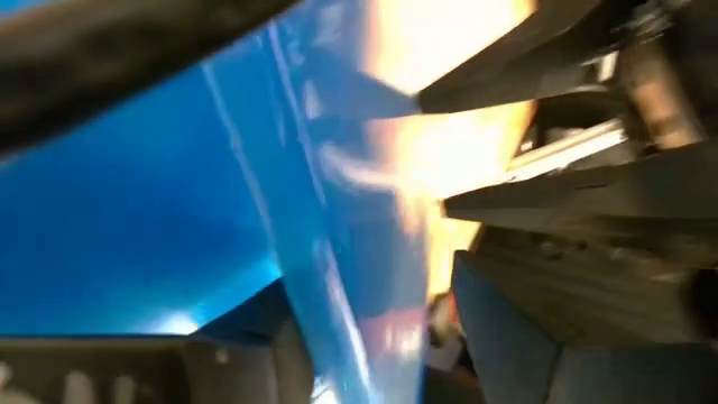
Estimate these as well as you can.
What's the depth to the spot at pixel (173, 116)? Tell me briefly.
It's 3.7 in away.
What's the depth to the spot at pixel (592, 185)? Tell me briefly.
I'd say 4.5 in.
what is distance of the spot at pixel (274, 288) to the camera
Tell me briefly.
Close to 3.1 in.
I'd like to know which is nearer the camera: the spot at pixel (180, 185) or the spot at pixel (495, 317). Tell me briefly.
The spot at pixel (495, 317) is in front.
how about the spot at pixel (258, 299), is it farther than 7.1 in from the camera
No.
